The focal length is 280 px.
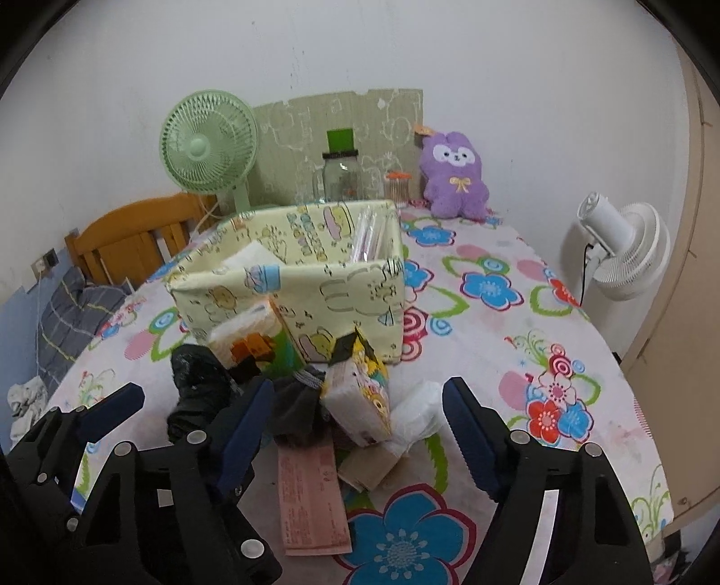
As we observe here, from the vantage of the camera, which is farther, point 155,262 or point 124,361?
point 155,262

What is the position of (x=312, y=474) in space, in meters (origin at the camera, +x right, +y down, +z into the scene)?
(-0.029, 0.106, 0.153)

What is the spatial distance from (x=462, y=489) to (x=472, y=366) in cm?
11.1

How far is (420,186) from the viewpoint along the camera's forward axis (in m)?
0.624

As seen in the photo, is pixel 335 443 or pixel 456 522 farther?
pixel 335 443

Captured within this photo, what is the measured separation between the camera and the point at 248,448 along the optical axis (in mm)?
79

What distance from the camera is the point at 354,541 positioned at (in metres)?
0.122

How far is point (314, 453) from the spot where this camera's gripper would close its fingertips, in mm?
77

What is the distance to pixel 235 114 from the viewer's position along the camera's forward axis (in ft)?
1.201

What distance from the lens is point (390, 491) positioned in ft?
0.486

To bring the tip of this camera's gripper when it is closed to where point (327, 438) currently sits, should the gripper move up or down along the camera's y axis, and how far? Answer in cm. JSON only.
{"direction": "down", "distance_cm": 5.3}

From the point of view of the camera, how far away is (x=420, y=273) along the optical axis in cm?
35.3

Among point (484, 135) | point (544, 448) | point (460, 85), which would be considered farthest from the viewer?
point (484, 135)

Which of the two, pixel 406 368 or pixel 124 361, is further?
pixel 124 361

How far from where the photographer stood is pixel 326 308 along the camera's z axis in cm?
20.0

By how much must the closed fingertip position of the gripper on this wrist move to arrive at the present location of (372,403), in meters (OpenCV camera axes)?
(0.008, 0.019, 0.027)

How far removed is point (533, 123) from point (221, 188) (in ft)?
2.435

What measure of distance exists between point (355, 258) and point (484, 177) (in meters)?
0.534

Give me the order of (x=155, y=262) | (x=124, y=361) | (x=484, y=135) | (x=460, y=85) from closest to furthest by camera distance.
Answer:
(x=124, y=361) → (x=460, y=85) → (x=484, y=135) → (x=155, y=262)

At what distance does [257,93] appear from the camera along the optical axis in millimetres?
496

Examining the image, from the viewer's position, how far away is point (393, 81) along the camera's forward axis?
471 millimetres

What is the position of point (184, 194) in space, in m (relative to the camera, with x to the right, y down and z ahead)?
(-0.491, -0.323, 0.626)

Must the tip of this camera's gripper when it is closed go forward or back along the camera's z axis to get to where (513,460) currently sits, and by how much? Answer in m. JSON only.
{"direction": "back", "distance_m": 0.067}

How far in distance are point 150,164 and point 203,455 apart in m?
0.934

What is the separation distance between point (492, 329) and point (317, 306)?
17.6 cm

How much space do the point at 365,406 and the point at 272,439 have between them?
89 mm

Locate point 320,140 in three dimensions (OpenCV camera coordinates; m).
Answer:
(-0.090, -0.404, 0.574)
